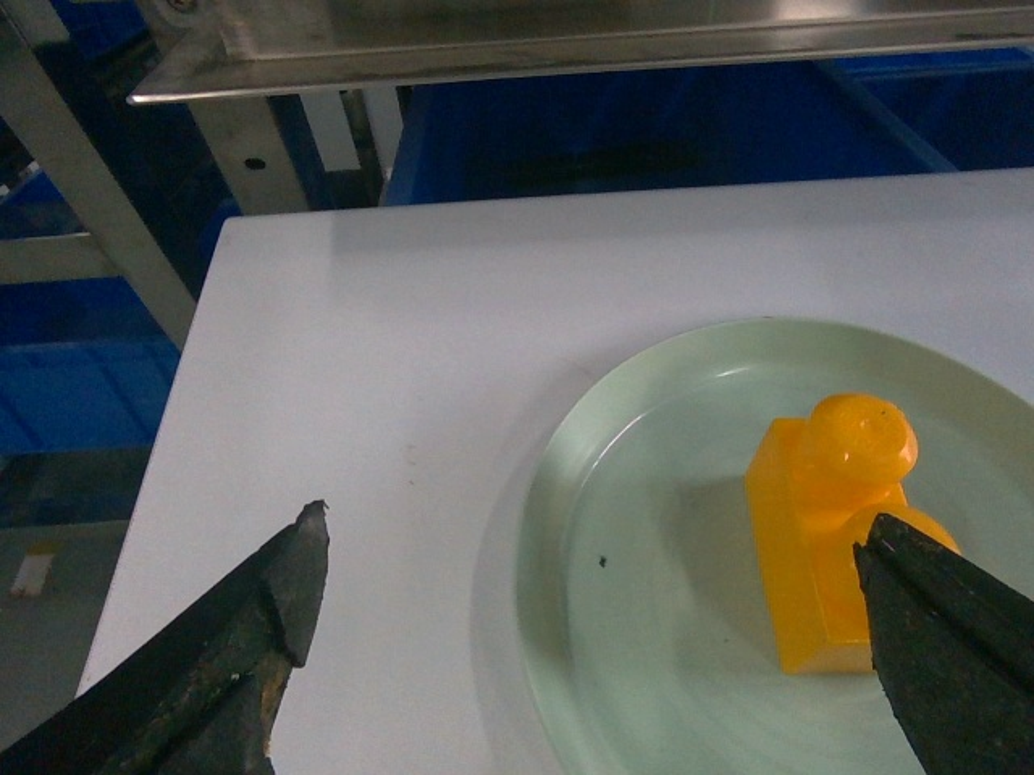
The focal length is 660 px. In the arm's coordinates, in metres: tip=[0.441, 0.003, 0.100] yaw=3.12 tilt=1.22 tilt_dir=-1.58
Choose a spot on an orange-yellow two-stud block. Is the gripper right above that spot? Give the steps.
Orange-yellow two-stud block: pixel (824, 472)
Going straight down, the gripper lands at: (589, 712)
Gap right in the image ≈ 0.060 m
Gap up in the image ≈ 0.041 m
Image right, in the arm's axes = (cos(yaw), sin(yaw)) = (cos(3.12), sin(3.12)) = (-1.000, 0.022)
Image up, in the arm's axes = (-sin(yaw), cos(yaw)) = (-0.022, -1.000)
Move = gap right × image right + gap up × image up = 0.060 × (-1.000, 0.022) + 0.041 × (-0.022, -1.000) = (-0.061, -0.040) m
Goal = tip + move = (0.441, 0.003) + (-0.061, -0.040) = (0.380, -0.037) m
Distance to move = √((-0.061)² + (-0.040)²) = 0.073 m
Lined up (within 0.02 m)? 0.073 ≥ 0.02, so no
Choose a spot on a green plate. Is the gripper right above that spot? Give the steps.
Green plate: pixel (655, 677)
Going straight down, the gripper lands at: (589, 712)
Gap right in the image ≈ 0.019 m
Gap up in the image ≈ 0.008 m
Image right, in the arm's axes = (cos(yaw), sin(yaw)) = (cos(3.12), sin(3.12)) = (-1.000, 0.022)
Image up, in the arm's axes = (-sin(yaw), cos(yaw)) = (-0.022, -1.000)
Move = gap right × image right + gap up × image up = 0.019 × (-1.000, 0.022) + 0.008 × (-0.022, -1.000) = (-0.019, -0.008) m
Goal = tip + move = (0.441, 0.003) + (-0.019, -0.008) = (0.422, -0.005) m
Distance to move = √((-0.019)² + (-0.008)²) = 0.021 m
Lined up (within 0.02 m)? 0.021 ≥ 0.02, so no
